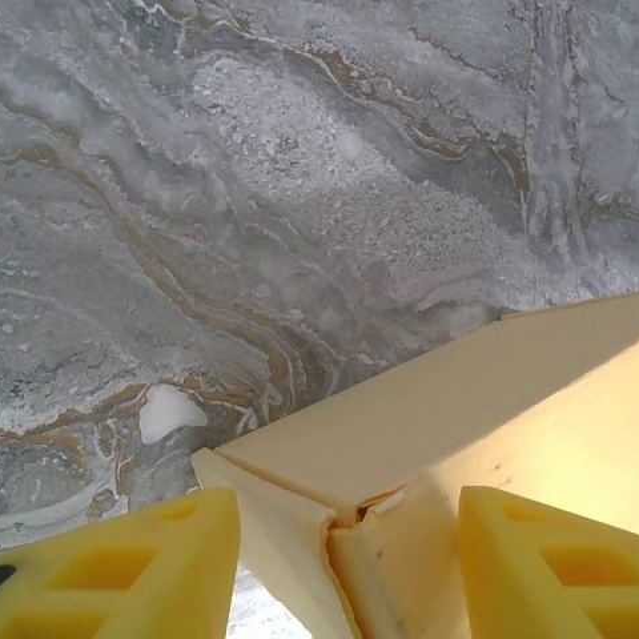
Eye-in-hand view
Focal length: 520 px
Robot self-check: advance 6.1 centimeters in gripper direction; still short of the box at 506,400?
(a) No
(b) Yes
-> (a) No
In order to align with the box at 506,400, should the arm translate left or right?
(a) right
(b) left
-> (a) right
